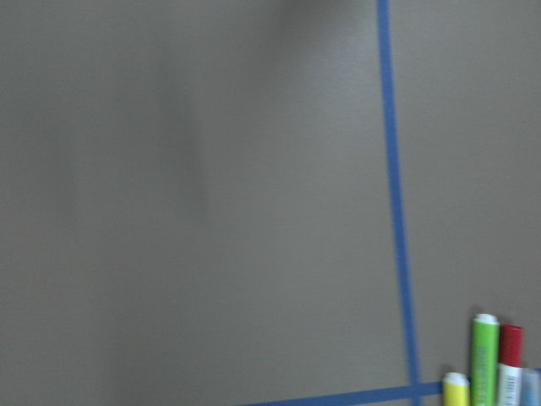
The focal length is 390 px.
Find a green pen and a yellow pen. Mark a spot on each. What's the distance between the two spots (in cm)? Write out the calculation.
Green pen: at (485, 323), depth ≈ 31.0 cm
Yellow pen: at (455, 382), depth ≈ 31.1 cm
Difference across the image ≈ 5.3 cm
Depth difference = 31.1 − 31.0 = 0.1 cm
Straight-line distance = √(difference across the image² + depth difference²) = √(5.3² + 0.1²) = 5.3 cm
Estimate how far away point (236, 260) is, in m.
0.294
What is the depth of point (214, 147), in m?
0.293
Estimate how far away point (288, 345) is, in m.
0.298
